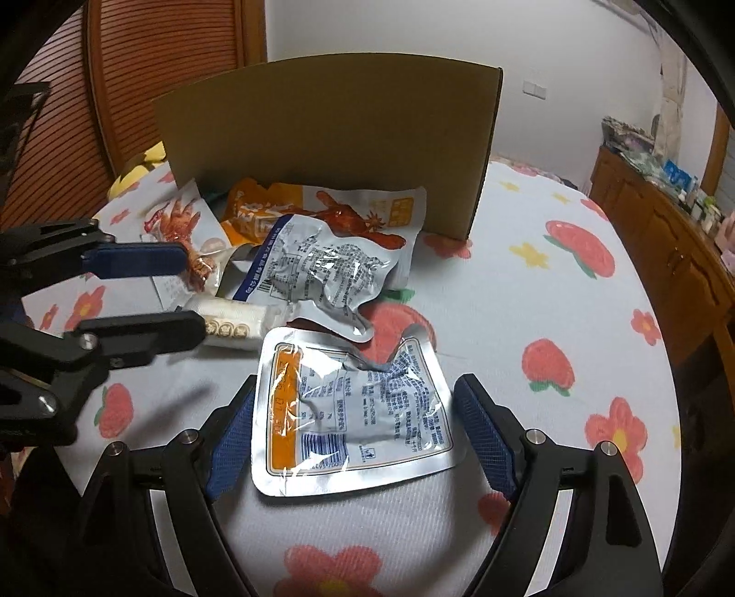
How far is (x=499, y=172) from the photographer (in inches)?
10.54

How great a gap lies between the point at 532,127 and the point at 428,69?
195.5cm

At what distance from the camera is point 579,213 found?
0.22 meters

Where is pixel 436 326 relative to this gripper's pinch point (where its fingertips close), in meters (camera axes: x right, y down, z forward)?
(0.037, -0.026, 0.008)

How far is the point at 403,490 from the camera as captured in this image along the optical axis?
0.09 meters

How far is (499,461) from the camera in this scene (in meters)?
0.07

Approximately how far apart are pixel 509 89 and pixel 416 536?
2047 millimetres

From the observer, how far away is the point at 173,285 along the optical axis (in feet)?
0.50

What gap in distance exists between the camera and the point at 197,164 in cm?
20.7

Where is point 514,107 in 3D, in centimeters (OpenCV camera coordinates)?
(99.0, -126.8, 128.7)

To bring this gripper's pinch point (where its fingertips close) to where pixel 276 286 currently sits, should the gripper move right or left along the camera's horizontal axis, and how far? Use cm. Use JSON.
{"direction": "left", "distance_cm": 4.5}

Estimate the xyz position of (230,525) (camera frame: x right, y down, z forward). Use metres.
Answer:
(-0.050, 0.085, 0.076)

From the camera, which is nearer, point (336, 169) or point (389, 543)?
point (389, 543)

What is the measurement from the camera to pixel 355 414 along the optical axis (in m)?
0.10

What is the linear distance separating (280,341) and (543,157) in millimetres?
2134

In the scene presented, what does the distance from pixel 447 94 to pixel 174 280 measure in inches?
7.63

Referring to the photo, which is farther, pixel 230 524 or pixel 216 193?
pixel 216 193

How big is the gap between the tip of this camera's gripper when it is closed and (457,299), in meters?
0.07

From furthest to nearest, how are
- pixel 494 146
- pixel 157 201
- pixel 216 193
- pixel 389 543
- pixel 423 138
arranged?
pixel 494 146 > pixel 157 201 > pixel 216 193 > pixel 423 138 > pixel 389 543

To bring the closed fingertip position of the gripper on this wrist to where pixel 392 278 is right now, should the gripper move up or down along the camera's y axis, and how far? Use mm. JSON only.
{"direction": "up", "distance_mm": 50}

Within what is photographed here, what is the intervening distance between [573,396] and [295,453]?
13.1cm

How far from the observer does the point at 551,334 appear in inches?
5.16

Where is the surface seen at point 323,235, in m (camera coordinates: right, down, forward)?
(-0.020, -0.037, 0.150)

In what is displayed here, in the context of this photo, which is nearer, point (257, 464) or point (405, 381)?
point (257, 464)

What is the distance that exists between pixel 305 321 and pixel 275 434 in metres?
0.05

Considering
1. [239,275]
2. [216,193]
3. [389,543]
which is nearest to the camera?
[389,543]

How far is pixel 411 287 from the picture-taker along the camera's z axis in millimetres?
154
